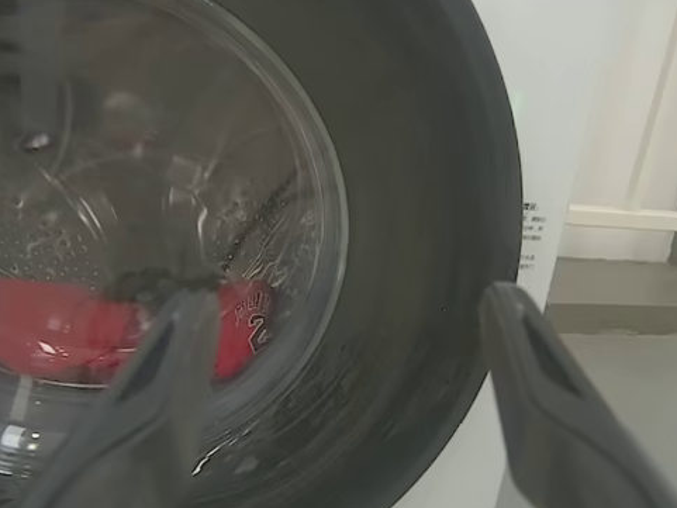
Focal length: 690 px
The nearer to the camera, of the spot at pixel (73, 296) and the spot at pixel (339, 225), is the spot at pixel (339, 225).
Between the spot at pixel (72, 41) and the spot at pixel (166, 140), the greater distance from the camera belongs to the spot at pixel (166, 140).
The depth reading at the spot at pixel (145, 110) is 414 mm.
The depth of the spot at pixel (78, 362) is 488 mm.
